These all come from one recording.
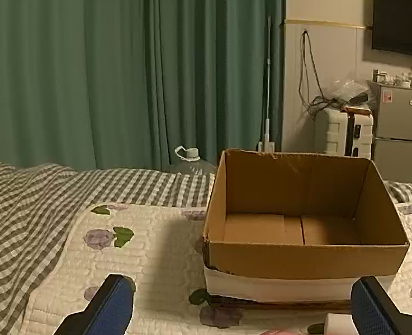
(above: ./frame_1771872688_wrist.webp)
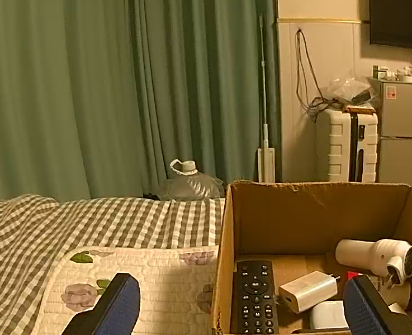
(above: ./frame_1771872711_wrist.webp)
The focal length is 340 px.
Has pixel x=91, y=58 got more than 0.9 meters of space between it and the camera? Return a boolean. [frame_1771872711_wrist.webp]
True

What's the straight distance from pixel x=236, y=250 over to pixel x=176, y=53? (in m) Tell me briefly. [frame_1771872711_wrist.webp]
Estimated: 1.95 meters.

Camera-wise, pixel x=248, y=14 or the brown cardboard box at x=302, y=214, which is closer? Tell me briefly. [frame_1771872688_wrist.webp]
Should be the brown cardboard box at x=302, y=214.

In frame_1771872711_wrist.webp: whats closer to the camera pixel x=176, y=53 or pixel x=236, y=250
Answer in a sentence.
That would be pixel x=236, y=250.

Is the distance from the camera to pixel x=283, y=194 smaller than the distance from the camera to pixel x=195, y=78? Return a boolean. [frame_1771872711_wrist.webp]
True

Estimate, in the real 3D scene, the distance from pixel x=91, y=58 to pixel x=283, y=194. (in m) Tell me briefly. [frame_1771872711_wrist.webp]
Straight line: 1.55 meters.

